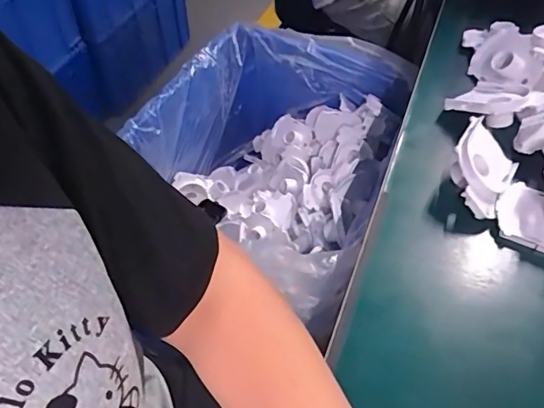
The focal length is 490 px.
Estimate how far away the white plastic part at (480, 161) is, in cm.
47.2
